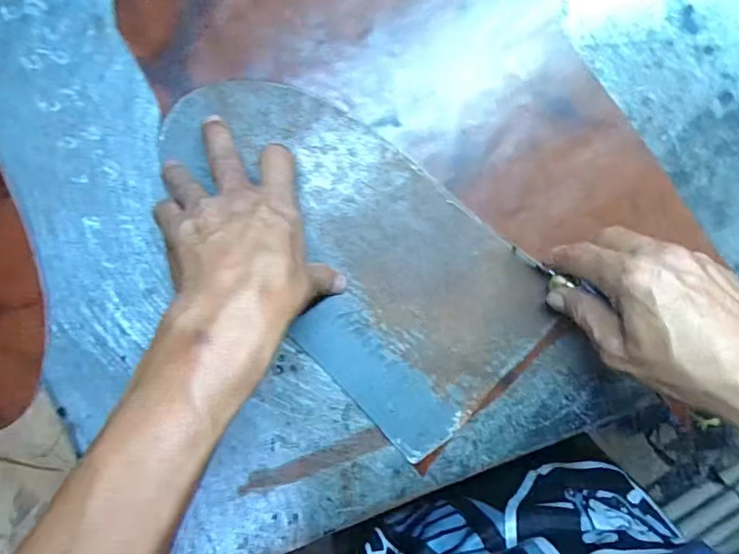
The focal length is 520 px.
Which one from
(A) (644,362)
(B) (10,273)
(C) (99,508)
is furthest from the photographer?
(B) (10,273)

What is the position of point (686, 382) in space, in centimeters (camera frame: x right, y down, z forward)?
(15.9, 5.3, 26.2)

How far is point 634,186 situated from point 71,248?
0.399 metres

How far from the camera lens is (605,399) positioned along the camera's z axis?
1.255 ft

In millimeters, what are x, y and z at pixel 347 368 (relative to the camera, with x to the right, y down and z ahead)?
(-16, 66, 376)

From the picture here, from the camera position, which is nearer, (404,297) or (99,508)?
(99,508)

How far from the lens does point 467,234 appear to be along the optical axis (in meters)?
0.373

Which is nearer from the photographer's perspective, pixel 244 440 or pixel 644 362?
pixel 644 362

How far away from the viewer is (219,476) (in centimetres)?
37.6

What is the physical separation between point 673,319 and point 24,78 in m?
0.426

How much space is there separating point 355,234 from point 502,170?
0.113 m

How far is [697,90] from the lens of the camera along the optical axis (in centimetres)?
37.2

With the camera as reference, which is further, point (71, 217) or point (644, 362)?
point (71, 217)

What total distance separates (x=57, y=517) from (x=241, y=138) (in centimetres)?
24.9

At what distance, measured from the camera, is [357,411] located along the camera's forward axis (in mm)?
379

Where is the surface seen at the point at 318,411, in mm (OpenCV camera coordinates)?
(-37, 98, 379)

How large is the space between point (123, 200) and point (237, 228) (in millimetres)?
138

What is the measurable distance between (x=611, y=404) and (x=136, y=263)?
1.166 ft

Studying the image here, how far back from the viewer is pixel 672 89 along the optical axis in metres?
0.371

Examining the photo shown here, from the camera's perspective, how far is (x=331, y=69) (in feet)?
1.185

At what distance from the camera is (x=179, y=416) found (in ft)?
0.713

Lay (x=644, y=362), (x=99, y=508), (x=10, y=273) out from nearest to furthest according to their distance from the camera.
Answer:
(x=99, y=508), (x=644, y=362), (x=10, y=273)

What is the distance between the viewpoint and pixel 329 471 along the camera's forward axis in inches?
15.06
